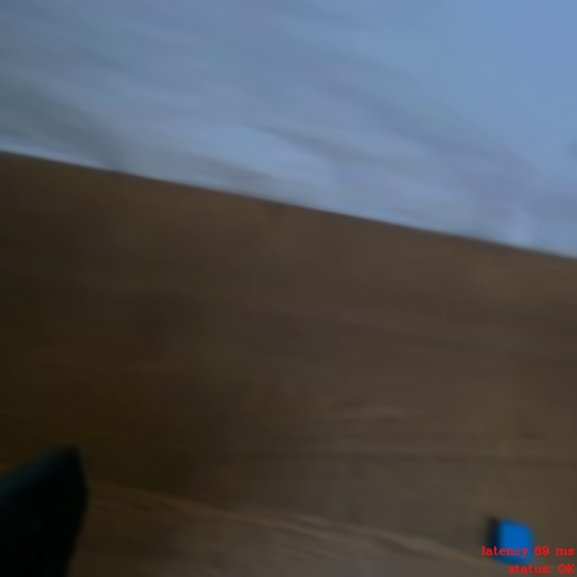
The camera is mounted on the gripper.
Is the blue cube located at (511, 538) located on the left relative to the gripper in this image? No
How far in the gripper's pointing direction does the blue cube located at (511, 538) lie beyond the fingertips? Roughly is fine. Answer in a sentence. The fingertips would draw even with the blue cube located at (511, 538) after a forward move of 24 cm.
